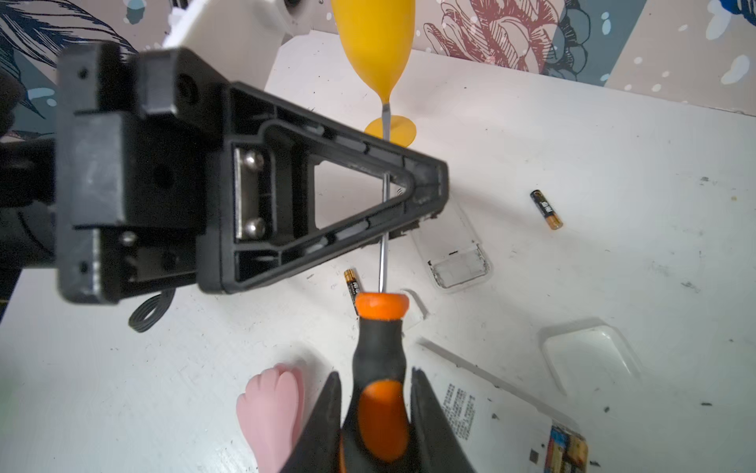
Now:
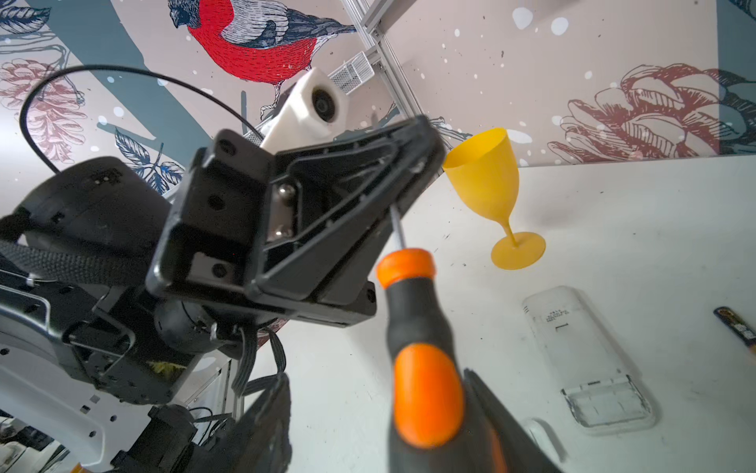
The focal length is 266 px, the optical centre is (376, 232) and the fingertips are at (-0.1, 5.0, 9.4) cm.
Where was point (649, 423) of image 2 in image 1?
[487, 278]
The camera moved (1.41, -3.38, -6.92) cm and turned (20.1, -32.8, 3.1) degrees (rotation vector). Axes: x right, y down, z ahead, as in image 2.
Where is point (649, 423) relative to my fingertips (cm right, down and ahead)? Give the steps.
Same point in image 1: (487, 278)
Lens distortion: small
With the camera's turn undone = (487, 278) rotated by (-20.1, 32.8, -3.1) degrees = (839, 448)
Parallax in x = 839 − 649 = 190 px
Pixels from centre = 839 − 376 = 463 px
Depth = (focal length × move right − pixels from centre × move ahead) ÷ parallax = (266 × 1.41 − 463 × (-6.92)) ÷ 190 = (375.06 − (-3203.96)) ÷ 190 = 3579.02 ÷ 190 = 18.8 cm
Right of the camera ≈ 19.4 cm
Down from the camera ≈ 12.7 cm
From the fingertips = (right, down, depth) − fingertips = (19.4, 12.7, 18.8) − (-0.1, 5.0, 9.4) = (19.5, 7.7, 9.4) cm
Is that point where the fingertips would close? no
